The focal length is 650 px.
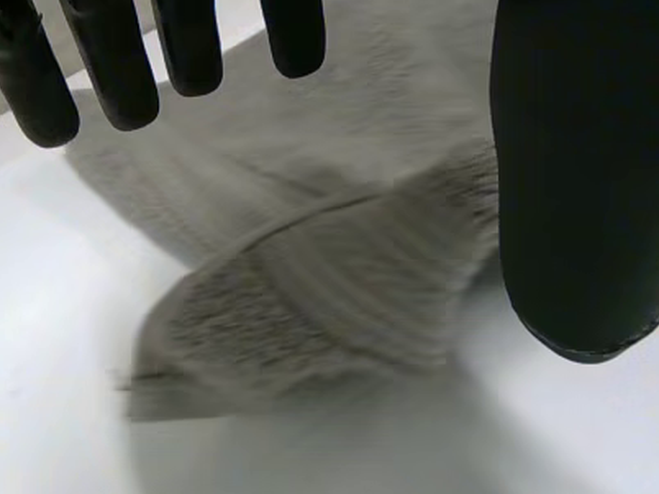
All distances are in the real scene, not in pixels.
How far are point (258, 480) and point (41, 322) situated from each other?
0.493 feet

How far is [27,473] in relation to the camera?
20.3cm

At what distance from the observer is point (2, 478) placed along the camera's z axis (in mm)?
205

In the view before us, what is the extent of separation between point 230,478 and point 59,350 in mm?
113

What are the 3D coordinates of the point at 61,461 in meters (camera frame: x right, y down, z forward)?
(-0.086, 0.069, 0.201)

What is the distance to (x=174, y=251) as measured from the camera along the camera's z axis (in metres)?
0.278

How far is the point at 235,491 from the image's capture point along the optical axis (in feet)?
0.552

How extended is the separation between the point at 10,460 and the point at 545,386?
172 millimetres

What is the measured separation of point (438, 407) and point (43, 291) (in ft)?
0.676

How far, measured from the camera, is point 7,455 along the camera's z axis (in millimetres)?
212

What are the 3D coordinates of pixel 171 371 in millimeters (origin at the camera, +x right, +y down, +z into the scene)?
(-53, 42, 212)

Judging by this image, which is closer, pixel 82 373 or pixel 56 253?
pixel 82 373

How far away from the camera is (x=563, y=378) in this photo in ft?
0.529

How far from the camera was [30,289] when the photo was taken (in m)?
0.297

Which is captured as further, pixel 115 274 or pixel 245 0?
pixel 245 0

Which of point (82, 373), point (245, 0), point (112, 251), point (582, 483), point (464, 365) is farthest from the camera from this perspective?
point (245, 0)

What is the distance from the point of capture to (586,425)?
150 mm

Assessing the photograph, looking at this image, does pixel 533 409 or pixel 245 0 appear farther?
pixel 245 0

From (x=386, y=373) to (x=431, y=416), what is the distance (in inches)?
0.78

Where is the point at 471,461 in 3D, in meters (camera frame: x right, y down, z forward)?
(0.033, 0.050, 0.152)

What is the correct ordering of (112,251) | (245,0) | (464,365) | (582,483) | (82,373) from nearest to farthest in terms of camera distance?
1. (582,483)
2. (464,365)
3. (82,373)
4. (112,251)
5. (245,0)

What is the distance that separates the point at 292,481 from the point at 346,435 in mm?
18

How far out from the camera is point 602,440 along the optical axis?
0.146 m
